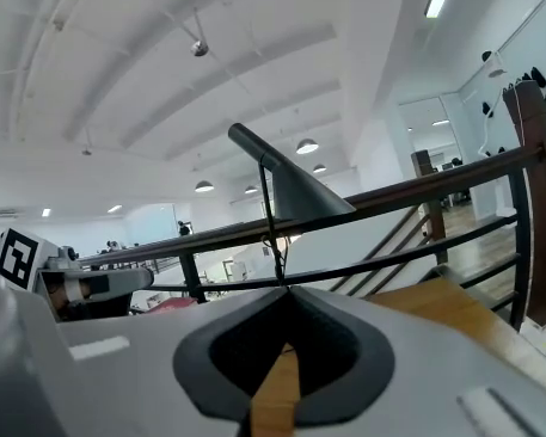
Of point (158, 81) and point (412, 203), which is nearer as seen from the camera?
point (412, 203)

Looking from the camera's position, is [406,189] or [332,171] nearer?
[406,189]

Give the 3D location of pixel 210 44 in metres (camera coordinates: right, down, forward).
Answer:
(-1.041, -2.626, 2.002)

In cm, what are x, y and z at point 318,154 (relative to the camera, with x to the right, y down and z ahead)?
(177.8, -251.8, 668.4)

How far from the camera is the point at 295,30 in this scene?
198.0 centimetres

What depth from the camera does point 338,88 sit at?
363.1 cm

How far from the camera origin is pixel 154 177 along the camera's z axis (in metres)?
5.133

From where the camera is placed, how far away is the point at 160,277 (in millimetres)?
4740

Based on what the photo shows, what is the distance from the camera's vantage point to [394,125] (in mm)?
2397

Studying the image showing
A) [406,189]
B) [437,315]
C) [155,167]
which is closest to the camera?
[437,315]

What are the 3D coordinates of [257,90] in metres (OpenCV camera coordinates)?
(-0.390, -2.763, 3.356)

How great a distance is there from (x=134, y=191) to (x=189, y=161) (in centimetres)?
199.1

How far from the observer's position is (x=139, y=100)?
267.9 centimetres

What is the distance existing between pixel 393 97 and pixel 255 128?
3.808 m

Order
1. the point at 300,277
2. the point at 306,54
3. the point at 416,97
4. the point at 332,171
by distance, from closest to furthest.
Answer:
the point at 300,277 → the point at 416,97 → the point at 306,54 → the point at 332,171

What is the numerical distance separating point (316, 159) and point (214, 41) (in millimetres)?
5504

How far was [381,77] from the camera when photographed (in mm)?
1438

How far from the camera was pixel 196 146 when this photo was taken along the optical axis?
4.937m

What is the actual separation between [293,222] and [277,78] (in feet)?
12.456

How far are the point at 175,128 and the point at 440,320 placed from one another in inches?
207.51

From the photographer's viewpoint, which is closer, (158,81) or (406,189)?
(406,189)

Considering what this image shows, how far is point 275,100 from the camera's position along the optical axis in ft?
12.709

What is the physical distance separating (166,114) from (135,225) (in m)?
4.889
